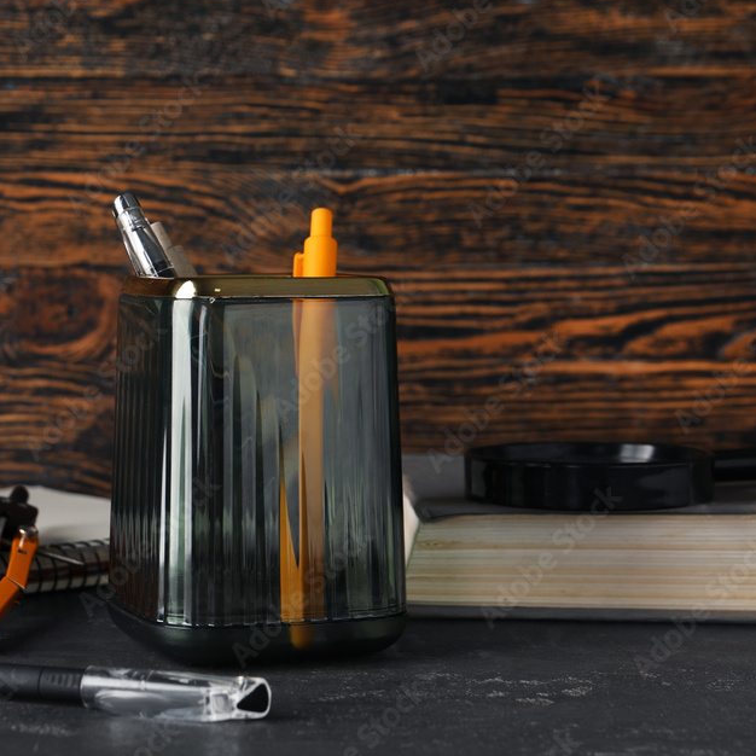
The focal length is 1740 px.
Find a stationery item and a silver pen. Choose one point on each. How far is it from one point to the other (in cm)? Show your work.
Stationery item: pixel (35, 682), depth ≈ 49.5 cm
Silver pen: pixel (149, 243), depth ≈ 55.1 cm
Offset across the image ≈ 13.3 cm
Depth offset = 55.1 - 49.5 = 5.6 cm
Distance = sqrt(offset across the image^2 + depth offset^2) = sqrt(13.3^2 + 5.6^2) = 14.4 cm
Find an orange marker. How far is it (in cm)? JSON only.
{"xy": [312, 440], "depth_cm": 52.7}
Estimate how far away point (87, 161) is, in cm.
78.4
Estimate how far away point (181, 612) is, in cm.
52.4
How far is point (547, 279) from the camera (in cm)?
77.9
